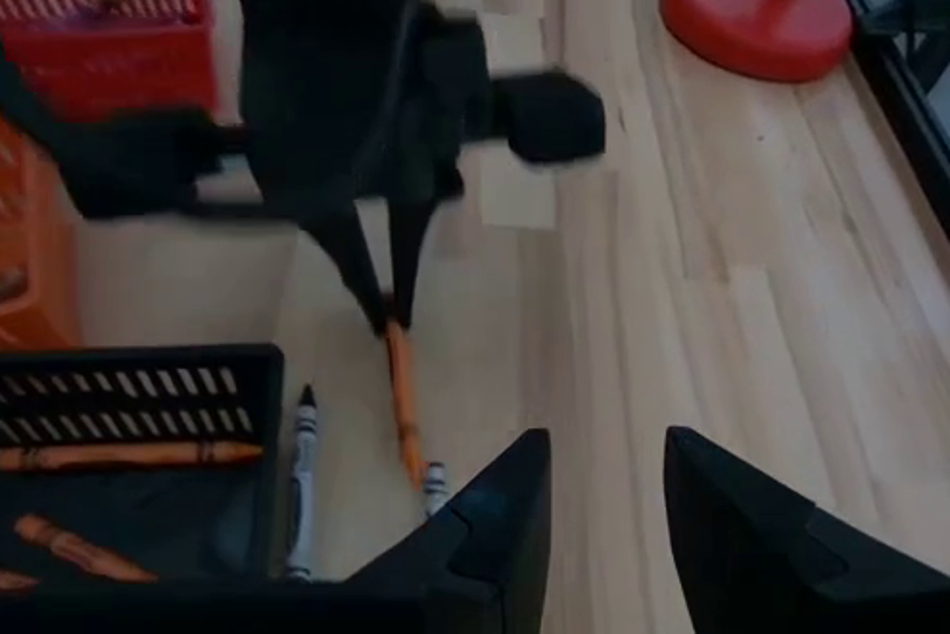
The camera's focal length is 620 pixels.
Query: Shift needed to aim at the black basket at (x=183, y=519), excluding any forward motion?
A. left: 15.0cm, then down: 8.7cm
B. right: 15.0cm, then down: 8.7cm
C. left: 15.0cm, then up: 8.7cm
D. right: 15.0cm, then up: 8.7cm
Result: A
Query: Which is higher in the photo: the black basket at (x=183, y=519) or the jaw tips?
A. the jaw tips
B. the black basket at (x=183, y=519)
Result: A
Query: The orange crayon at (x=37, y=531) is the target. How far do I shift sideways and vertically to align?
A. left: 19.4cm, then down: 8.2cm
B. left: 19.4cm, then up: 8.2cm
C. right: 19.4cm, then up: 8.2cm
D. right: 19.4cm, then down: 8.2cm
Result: A
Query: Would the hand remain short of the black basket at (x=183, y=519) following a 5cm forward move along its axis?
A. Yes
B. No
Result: A
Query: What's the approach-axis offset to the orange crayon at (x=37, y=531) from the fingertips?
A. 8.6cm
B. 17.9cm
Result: A
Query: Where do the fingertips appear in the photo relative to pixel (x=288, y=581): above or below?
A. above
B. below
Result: A
